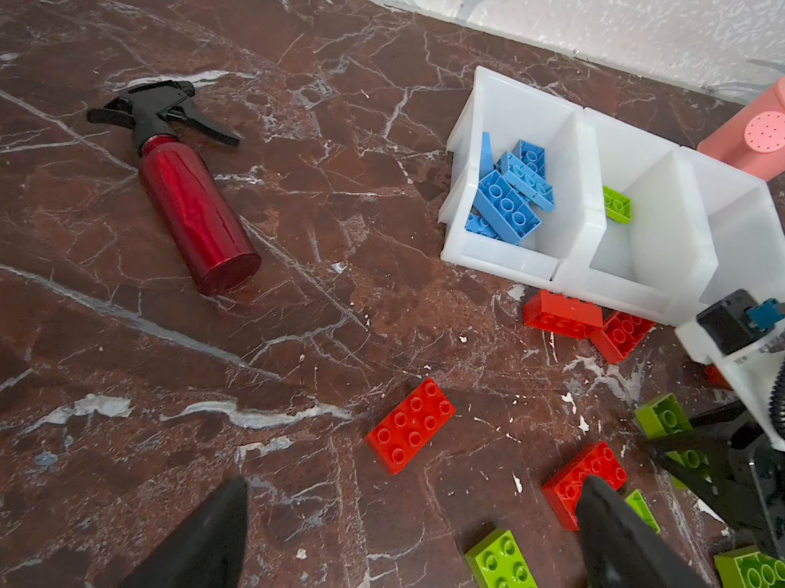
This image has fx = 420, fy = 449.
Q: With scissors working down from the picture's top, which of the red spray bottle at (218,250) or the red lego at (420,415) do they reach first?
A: The red spray bottle.
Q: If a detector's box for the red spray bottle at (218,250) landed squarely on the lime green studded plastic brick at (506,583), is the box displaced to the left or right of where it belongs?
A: Right.
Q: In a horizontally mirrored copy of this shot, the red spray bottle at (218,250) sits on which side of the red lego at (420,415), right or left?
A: Right.
